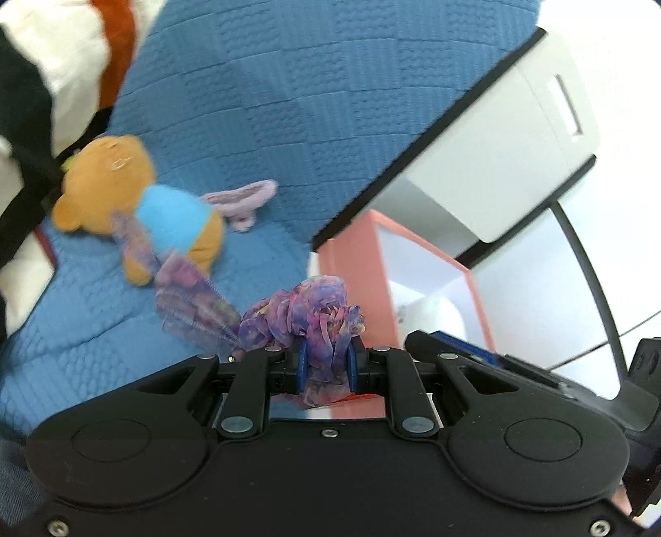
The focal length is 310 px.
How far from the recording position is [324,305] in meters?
0.130

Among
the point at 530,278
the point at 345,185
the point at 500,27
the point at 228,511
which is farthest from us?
the point at 530,278

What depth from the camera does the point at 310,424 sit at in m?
0.061

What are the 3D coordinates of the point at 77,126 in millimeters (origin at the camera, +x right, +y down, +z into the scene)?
(-291, -155, 255)

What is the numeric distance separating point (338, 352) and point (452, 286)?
1.867 ft

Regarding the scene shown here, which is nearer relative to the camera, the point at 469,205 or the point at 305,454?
the point at 305,454

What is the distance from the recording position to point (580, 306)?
18.31 inches

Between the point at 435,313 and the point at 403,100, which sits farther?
the point at 435,313

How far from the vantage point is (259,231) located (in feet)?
1.478

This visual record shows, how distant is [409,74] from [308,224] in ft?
0.872

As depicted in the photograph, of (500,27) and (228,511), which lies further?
(500,27)

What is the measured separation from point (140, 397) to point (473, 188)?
0.528m

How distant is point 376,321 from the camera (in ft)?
1.202

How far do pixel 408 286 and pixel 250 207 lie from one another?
365mm

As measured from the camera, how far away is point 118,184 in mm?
252

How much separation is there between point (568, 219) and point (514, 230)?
0.172 meters

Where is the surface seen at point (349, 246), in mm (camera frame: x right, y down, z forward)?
(41, -16, 462)

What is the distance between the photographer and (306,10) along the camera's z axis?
10.07 inches

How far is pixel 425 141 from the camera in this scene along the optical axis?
1.241ft

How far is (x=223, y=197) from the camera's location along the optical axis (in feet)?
1.312

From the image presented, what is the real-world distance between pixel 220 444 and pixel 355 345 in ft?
0.232

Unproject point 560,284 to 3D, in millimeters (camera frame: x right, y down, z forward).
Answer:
(518, 60, 520)

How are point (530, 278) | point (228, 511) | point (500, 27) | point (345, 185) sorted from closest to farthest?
point (228, 511) < point (500, 27) < point (345, 185) < point (530, 278)
